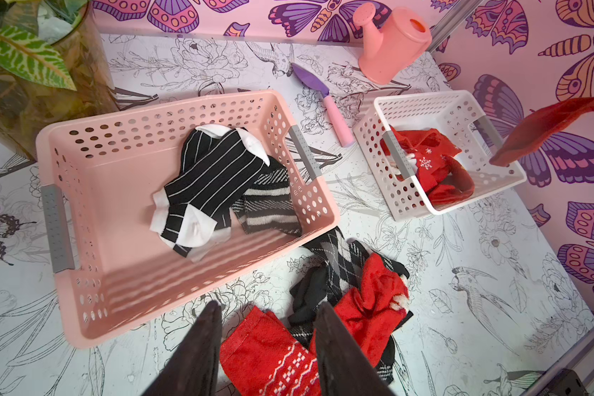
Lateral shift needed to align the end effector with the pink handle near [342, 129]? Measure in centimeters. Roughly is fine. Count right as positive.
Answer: +14
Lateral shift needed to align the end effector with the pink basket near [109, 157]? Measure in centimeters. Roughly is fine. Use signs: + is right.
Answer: -22
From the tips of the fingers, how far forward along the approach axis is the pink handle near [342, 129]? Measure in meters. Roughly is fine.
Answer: 0.39
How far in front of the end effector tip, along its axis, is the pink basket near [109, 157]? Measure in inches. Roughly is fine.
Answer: 10
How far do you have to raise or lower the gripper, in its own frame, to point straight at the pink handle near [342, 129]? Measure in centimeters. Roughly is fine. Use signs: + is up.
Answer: -4
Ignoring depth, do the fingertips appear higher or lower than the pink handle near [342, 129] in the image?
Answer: lower
